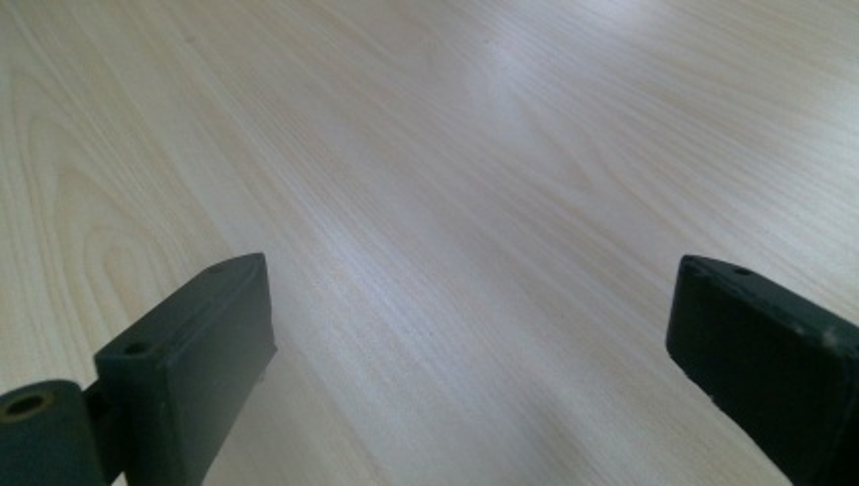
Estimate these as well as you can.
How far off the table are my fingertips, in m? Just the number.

0.043

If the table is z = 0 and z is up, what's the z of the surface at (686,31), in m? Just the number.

0.000

